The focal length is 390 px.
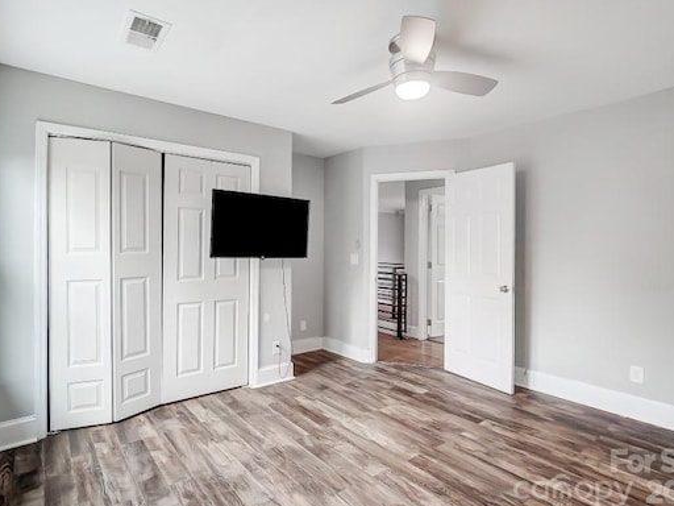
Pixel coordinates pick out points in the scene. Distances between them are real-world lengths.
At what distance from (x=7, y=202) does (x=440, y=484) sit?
326 centimetres

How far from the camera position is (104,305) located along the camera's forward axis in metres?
2.82

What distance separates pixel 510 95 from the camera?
305 cm

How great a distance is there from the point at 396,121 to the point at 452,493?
9.73ft

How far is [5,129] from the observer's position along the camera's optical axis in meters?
2.50

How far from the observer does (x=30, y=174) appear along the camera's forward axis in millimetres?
2571

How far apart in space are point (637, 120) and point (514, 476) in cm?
286

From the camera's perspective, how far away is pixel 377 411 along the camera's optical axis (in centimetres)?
324

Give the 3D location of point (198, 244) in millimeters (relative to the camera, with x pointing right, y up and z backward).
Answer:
(-1220, 77, -3342)

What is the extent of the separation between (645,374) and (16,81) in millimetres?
5108

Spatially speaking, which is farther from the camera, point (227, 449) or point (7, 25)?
point (227, 449)

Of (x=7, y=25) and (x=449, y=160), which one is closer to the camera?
(x=7, y=25)

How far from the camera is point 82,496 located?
2.08m

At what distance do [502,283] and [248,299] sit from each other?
2.44 meters

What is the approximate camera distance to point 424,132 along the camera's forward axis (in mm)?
4029

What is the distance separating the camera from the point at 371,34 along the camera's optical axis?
7.01 feet

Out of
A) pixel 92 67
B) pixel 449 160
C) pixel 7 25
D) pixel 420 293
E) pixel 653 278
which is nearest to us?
pixel 7 25

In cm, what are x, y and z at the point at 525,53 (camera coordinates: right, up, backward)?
(114, 121, -236)

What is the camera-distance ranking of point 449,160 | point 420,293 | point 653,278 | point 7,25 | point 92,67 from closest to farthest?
point 7,25 < point 92,67 < point 653,278 < point 449,160 < point 420,293

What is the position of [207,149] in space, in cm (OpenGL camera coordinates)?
(-115, 92, -338)

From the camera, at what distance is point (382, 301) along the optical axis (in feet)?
27.7

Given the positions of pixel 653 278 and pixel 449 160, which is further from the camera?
pixel 449 160

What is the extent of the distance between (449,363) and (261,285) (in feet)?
7.26
